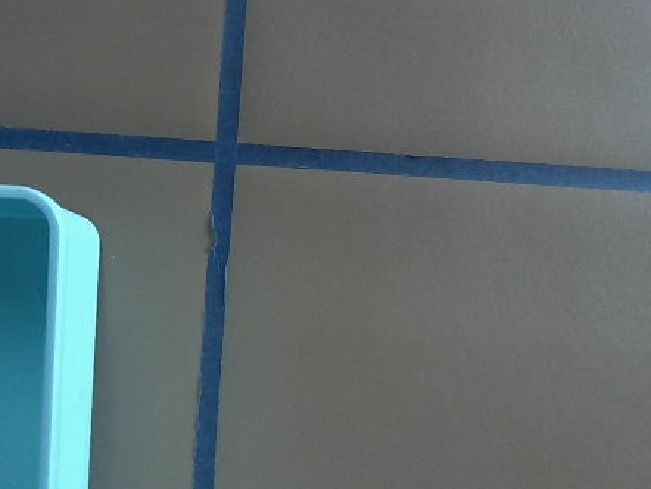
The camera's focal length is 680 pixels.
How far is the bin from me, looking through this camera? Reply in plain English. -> The bin sits 0.287 m from the camera.
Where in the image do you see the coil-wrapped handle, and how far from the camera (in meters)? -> I'd need a view that shows the coil-wrapped handle, and this one doesn't.
